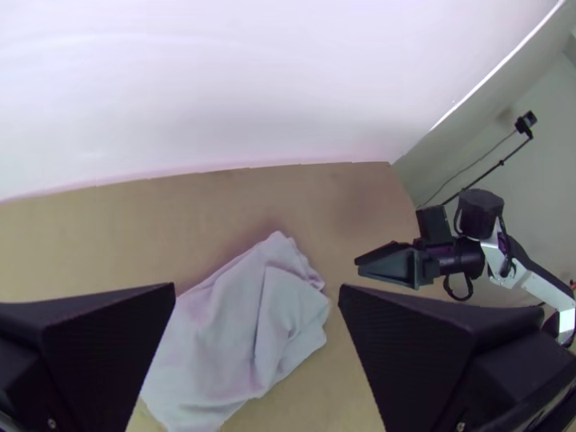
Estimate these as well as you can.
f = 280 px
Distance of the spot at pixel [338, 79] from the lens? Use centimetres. approximately 45.3 centimetres
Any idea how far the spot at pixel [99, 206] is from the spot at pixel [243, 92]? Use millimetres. approximately 276 millimetres
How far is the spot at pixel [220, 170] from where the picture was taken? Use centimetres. approximately 49.5 centimetres
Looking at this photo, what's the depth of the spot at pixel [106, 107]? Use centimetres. approximately 26.6 centimetres
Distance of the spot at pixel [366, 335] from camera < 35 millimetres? no
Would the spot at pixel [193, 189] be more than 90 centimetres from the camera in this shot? no
